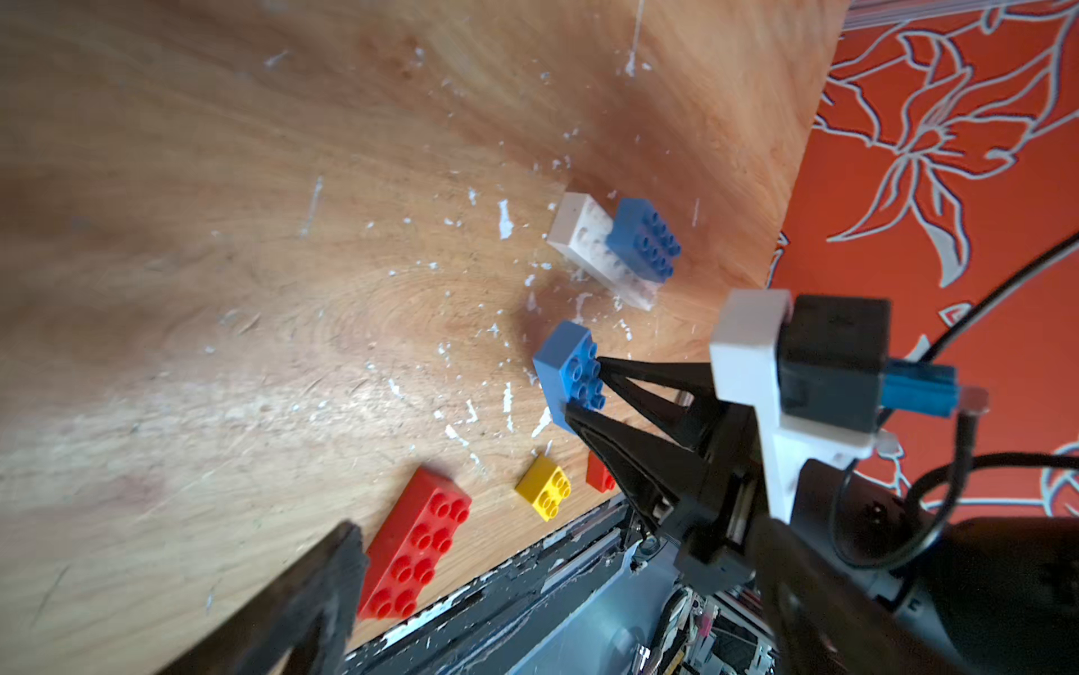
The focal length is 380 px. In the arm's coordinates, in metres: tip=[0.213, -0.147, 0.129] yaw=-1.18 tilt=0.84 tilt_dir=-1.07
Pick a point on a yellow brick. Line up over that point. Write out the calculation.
Yellow brick: at (545, 484)
Going straight down, the gripper lands at: (353, 382)
Offset right in the image ≈ 0.104 m
Offset up in the image ≈ -0.113 m
Image right, in the arm's axes = (cos(yaw), sin(yaw)) = (cos(-1.18), sin(-1.18)) = (0.381, -0.925)
Image up, in the arm's axes = (-sin(yaw), cos(yaw)) = (0.925, 0.381)
Move = offset right * image right + offset up * image up = 0.104 * (0.381, -0.925) + (-0.113) * (0.925, 0.381) = (-0.065, -0.139) m
Target = tip + move = (0.213, -0.147) + (-0.065, -0.139) = (0.148, -0.286) m
Length of the move = sqrt((-0.065)^2 + (-0.139)^2) = 0.153 m
Lined up to begin with (within 0.02 m)? 0.153 >= 0.02, so no
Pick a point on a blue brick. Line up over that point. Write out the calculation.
Blue brick: at (567, 367)
Going straight down, the gripper lands at: (353, 382)
Offset right in the image ≈ 0.097 m
Offset up in the image ≈ -0.016 m (measured in the arm's xy plane; from this camera angle, the point appears above the landing spot)
Image right, in the arm's axes = (cos(yaw), sin(yaw)) = (cos(-1.18), sin(-1.18)) = (0.381, -0.925)
Image up, in the arm's axes = (-sin(yaw), cos(yaw)) = (0.925, 0.381)
Move = offset right * image right + offset up * image up = 0.097 * (0.381, -0.925) + (-0.016) * (0.925, 0.381) = (0.022, -0.096) m
Target = tip + move = (0.213, -0.147) + (0.022, -0.096) = (0.235, -0.243) m
Length of the move = sqrt(0.022^2 + (-0.096)^2) = 0.098 m
Lined up to begin with (within 0.02 m)? 0.098 >= 0.02, so no
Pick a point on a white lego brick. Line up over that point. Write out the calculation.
White lego brick: at (582, 226)
Going straight down, the gripper lands at: (353, 382)
Offset right in the image ≈ 0.134 m
Offset up in the image ≈ 0.050 m
Image right, in the arm's axes = (cos(yaw), sin(yaw)) = (cos(-1.18), sin(-1.18)) = (0.381, -0.925)
Image up, in the arm's axes = (-sin(yaw), cos(yaw)) = (0.925, 0.381)
Move = offset right * image right + offset up * image up = 0.134 * (0.381, -0.925) + 0.050 * (0.925, 0.381) = (0.097, -0.105) m
Target = tip + move = (0.213, -0.147) + (0.097, -0.105) = (0.310, -0.252) m
Length of the move = sqrt(0.097^2 + (-0.105)^2) = 0.143 m
Lined up to begin with (within 0.02 m)? 0.143 >= 0.02, so no
